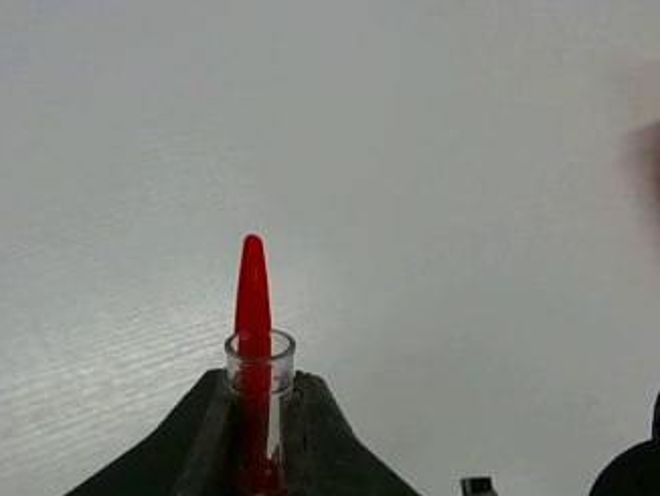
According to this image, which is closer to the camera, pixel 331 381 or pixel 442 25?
pixel 331 381

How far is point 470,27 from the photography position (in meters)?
0.590

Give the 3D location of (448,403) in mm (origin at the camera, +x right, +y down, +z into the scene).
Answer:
(73, 96, 489)

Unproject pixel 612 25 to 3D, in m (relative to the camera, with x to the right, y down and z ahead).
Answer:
(0.238, -0.187, 0.690)

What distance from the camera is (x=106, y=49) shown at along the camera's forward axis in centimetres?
42.4

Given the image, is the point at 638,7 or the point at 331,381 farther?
the point at 638,7

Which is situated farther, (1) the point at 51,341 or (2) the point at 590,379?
(2) the point at 590,379

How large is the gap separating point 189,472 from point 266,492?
3.7 centimetres

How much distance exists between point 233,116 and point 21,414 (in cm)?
20.3

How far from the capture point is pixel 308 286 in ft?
1.494

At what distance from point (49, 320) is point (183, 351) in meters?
0.069

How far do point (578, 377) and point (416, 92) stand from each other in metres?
0.227

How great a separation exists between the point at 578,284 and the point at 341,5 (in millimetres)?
259

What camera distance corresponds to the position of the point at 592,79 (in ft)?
2.147

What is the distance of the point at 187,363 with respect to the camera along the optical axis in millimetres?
403

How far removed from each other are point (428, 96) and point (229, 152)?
0.539 feet

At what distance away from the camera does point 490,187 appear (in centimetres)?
55.8

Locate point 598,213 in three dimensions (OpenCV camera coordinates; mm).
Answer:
(204, -25, 615)

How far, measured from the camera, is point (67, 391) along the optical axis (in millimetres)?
366

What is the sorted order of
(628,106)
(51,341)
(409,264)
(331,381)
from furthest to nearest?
(628,106), (409,264), (331,381), (51,341)

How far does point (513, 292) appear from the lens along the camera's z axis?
54.4 cm

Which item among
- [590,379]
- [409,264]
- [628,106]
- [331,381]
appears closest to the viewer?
[331,381]

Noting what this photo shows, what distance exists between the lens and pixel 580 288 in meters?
0.582
